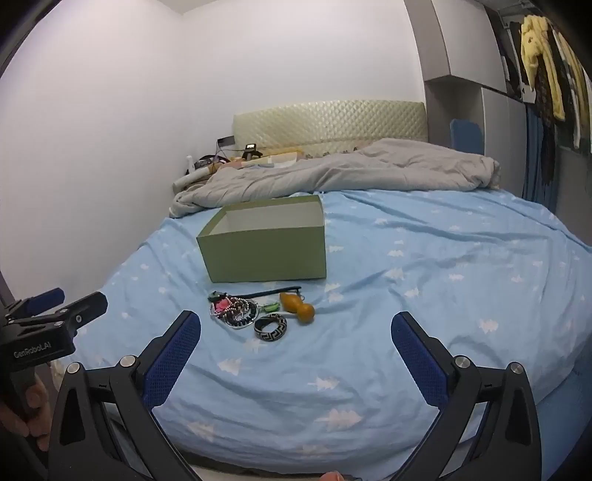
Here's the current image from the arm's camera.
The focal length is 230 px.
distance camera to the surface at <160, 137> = 1.342m
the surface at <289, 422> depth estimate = 0.195m
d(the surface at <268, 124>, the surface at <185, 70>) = 1.091m
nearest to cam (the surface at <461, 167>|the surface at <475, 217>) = the surface at <475, 217>
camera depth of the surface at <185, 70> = 1.515m
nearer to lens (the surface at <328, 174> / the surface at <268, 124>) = the surface at <328, 174>
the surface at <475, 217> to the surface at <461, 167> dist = 0.414m
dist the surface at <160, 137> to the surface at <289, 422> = 1.825m
